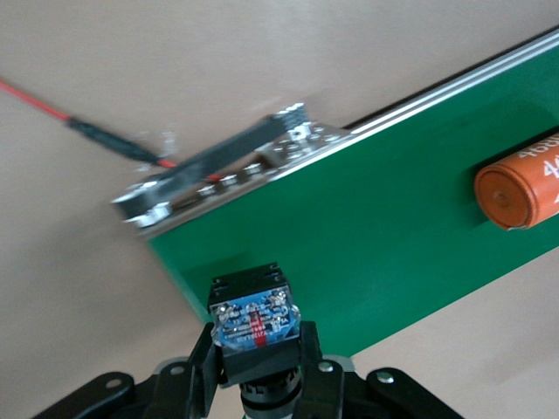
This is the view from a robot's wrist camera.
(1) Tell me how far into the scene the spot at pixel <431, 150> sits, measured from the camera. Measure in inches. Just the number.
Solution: 8.1
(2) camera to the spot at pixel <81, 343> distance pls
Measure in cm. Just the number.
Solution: 27.1
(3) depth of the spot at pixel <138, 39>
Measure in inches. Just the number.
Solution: 8.3
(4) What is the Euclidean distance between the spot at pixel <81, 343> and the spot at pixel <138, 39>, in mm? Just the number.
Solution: 234
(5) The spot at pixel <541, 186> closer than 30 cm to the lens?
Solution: yes
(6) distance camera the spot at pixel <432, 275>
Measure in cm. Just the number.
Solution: 23.9
